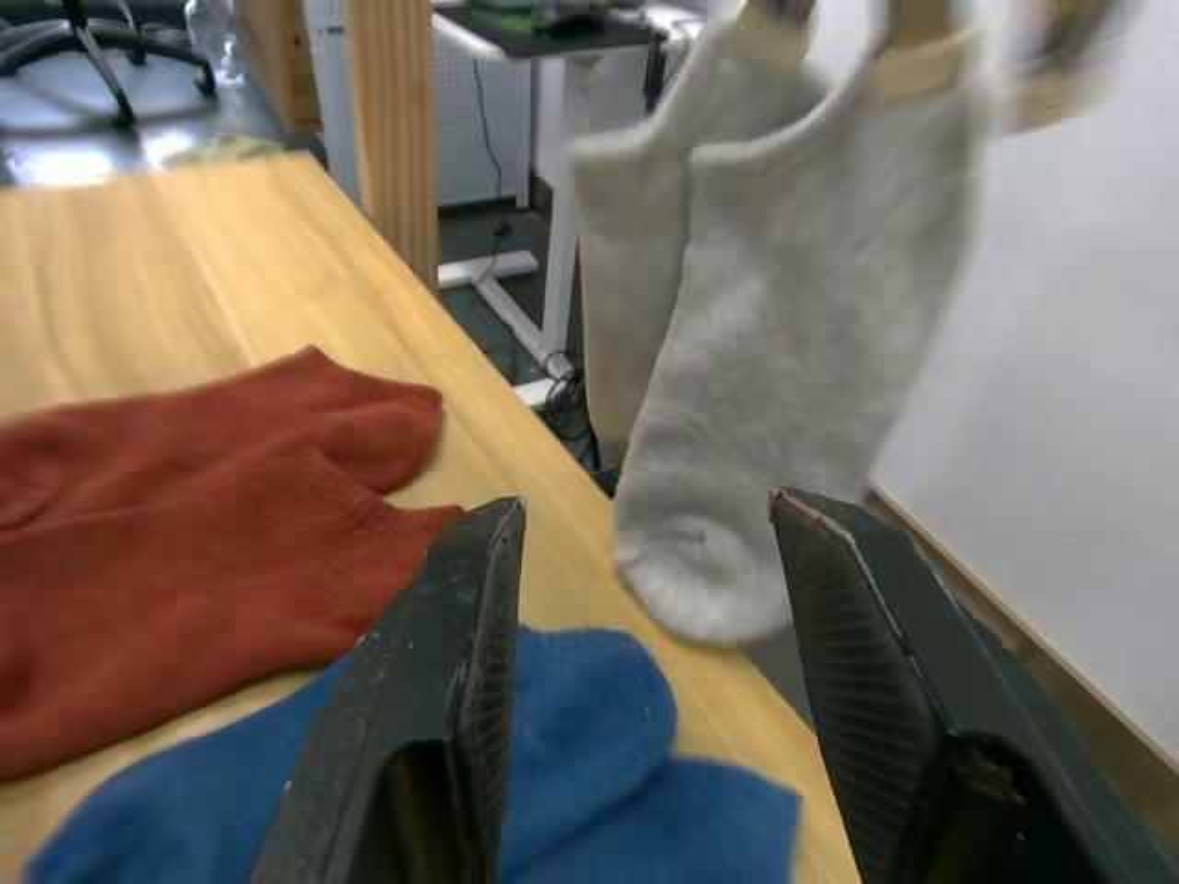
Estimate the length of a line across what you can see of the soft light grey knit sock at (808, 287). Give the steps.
Physical size: about 16.7 cm
Edges: (731, 641), (855, 76)
Size in the image = sqrt((855 - 731)^2 + (641 - 76)^2) = 578 px
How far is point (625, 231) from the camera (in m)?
0.227
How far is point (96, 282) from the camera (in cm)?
35.9
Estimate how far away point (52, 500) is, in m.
0.258
